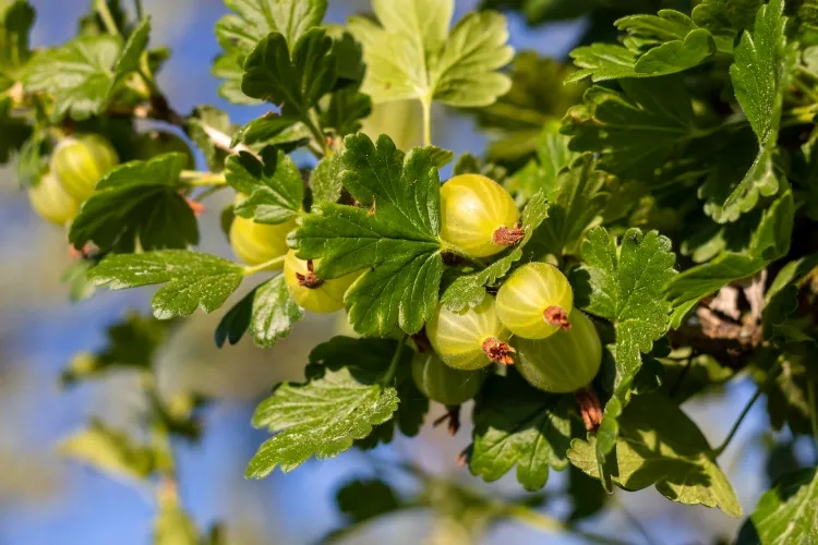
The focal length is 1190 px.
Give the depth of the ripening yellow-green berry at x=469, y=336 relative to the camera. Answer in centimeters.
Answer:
21.7
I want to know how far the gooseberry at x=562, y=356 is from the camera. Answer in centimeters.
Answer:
21.8
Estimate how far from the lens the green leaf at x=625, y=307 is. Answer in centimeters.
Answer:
21.9
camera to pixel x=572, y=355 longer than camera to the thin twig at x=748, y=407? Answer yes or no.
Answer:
no
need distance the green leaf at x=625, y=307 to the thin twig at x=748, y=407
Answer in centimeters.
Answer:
5.2
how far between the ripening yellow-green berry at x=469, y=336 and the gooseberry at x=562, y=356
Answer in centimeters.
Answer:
1.8
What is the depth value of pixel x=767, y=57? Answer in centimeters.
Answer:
20.5
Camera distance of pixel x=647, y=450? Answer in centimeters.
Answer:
23.3
